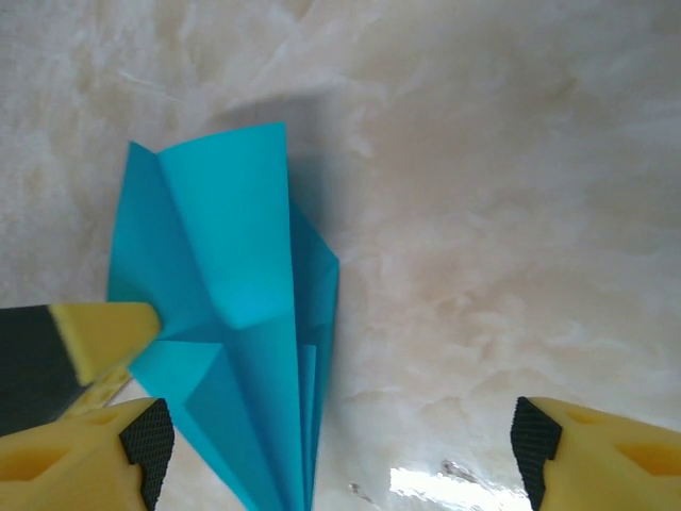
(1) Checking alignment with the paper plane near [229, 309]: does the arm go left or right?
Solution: left
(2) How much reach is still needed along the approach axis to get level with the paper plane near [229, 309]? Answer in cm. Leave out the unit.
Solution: 9.6
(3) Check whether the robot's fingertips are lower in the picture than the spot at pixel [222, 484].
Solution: no
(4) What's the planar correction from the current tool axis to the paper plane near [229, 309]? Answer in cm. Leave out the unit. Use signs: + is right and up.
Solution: [-5.2, -3.2]
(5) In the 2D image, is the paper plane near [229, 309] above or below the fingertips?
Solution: above
